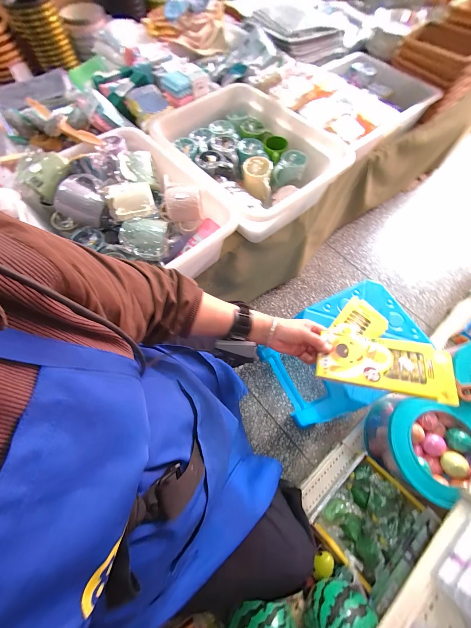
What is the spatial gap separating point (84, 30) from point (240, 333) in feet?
7.720

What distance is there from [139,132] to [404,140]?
42.85 inches

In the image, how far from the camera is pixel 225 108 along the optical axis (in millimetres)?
838

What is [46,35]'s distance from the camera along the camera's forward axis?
4.713 feet

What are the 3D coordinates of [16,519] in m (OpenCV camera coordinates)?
(-0.112, 0.105, 0.122)

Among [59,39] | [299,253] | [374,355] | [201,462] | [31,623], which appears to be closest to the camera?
[31,623]

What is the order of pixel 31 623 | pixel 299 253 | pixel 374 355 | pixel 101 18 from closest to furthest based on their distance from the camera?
pixel 31 623, pixel 374 355, pixel 299 253, pixel 101 18

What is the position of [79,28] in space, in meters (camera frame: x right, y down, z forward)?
(-0.996, -1.823, 1.519)

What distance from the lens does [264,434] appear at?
96.3 cm

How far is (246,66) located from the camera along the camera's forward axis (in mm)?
866

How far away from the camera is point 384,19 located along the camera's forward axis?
3.553 feet

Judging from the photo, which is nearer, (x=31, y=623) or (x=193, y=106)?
(x=31, y=623)

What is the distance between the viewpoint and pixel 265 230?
67.0 cm

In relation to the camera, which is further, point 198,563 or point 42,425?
point 198,563

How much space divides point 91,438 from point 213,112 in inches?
40.78

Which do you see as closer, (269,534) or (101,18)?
(269,534)

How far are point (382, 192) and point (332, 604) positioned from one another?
1809 millimetres

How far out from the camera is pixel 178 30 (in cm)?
108.4

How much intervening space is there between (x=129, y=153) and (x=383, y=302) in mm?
830

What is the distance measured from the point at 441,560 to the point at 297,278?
104.3 centimetres

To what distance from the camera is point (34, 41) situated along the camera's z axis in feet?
4.760

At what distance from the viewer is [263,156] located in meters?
0.763

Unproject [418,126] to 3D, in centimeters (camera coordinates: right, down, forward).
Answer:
(83.1, -85.3, 108.1)
